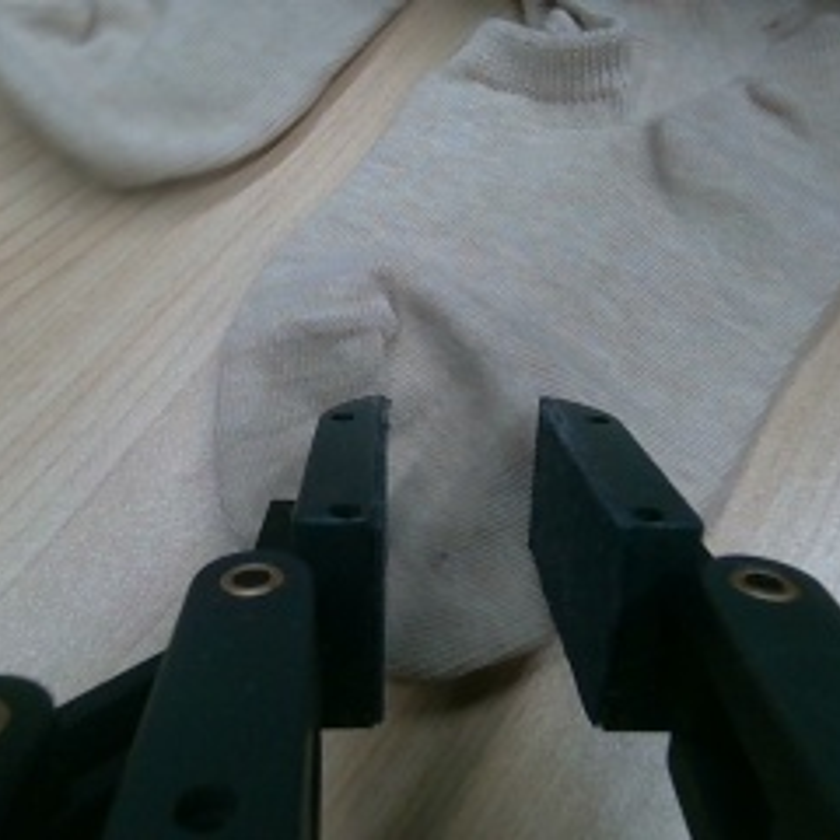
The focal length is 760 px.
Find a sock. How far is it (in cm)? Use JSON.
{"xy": [582, 239], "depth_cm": 12.8}
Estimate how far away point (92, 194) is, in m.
0.143
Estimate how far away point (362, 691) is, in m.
0.077
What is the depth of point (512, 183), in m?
0.137
